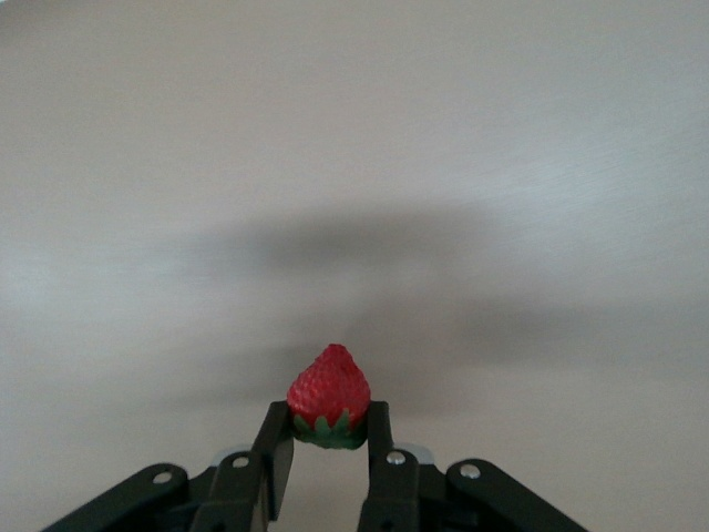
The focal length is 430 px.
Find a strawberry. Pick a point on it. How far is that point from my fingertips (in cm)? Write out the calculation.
Where the fingertips would meet: at (329, 423), depth ≈ 16.4 cm
Strawberry: at (328, 396), depth ≈ 14.7 cm
Ahead = object depth - fingertip depth = 14.7 - 16.4 = -1.7 cm
Right of the fingertips ≈ 0.1 cm
Down from the fingertips ≈ -1.6 cm
Straight-line distance = √(ahead² + right² + down²) = √((-1.7)² + 0.1² + (-1.6)²) = 2.3 cm
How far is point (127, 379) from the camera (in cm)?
27.6
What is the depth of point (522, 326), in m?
0.222
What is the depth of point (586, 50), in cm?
20.1
